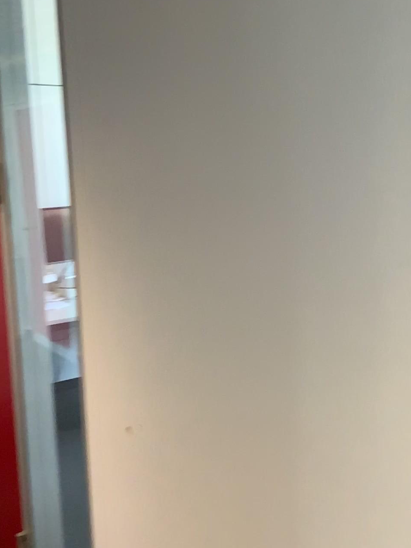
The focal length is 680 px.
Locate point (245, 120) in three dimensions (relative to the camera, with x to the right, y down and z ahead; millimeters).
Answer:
(59, -225, 996)

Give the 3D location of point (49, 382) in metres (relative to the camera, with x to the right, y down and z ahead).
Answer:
(-0.47, 0.32, 2.08)

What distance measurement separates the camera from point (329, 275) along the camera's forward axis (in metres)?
0.89

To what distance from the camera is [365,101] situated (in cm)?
80

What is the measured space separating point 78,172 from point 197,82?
497 millimetres

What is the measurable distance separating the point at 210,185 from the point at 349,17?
373mm

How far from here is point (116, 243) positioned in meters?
1.39

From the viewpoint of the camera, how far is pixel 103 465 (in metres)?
1.59

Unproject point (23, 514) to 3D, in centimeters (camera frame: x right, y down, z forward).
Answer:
(-56, 74, 217)

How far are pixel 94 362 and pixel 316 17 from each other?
96 centimetres

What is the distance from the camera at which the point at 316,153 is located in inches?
34.7

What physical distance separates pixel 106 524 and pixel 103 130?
892mm

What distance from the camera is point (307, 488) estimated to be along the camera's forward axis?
984 millimetres

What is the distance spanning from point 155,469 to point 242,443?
0.33 metres

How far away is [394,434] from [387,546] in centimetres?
15

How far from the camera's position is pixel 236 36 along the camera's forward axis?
99 cm

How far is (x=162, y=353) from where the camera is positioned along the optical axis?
1.29 metres

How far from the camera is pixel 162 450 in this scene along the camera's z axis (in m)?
1.35
